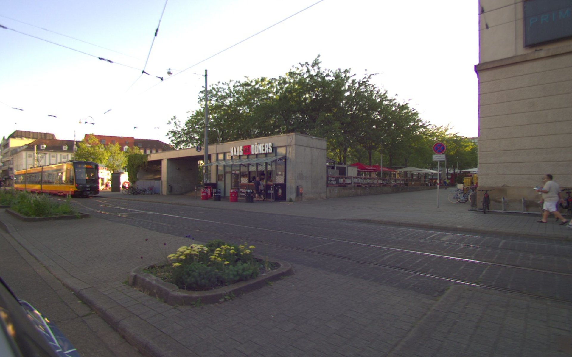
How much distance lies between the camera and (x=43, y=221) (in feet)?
33.6

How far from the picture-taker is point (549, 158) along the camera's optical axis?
12.6 metres

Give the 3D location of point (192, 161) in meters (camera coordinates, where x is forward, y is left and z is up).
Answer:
(35.21, 10.52, 1.84)

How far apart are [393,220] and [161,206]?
1360 cm

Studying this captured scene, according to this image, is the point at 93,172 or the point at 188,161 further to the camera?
the point at 188,161

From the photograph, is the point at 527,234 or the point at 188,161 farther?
the point at 188,161

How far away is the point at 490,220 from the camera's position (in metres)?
10.3

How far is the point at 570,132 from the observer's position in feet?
40.1

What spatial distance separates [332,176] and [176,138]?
24791 millimetres

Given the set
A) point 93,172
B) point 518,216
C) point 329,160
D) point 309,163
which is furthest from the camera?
point 93,172

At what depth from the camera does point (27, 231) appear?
879cm

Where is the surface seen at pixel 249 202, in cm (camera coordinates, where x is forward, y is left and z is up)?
(1998, 213, -163)

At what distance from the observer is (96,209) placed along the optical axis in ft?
51.4

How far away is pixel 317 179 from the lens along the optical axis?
22596 millimetres

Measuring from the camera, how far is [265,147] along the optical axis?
2229 centimetres

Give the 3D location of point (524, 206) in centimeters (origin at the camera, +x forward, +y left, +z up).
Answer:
(1261, -1033, -118)

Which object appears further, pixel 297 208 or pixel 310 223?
pixel 297 208

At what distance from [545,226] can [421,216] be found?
3.66m

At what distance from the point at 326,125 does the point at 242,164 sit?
10.2 metres

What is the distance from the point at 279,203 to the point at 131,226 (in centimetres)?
1161

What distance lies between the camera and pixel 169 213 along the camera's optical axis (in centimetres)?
1363

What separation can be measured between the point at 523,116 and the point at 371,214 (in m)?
8.21

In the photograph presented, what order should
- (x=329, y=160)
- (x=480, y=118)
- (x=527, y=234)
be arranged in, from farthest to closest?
1. (x=329, y=160)
2. (x=480, y=118)
3. (x=527, y=234)
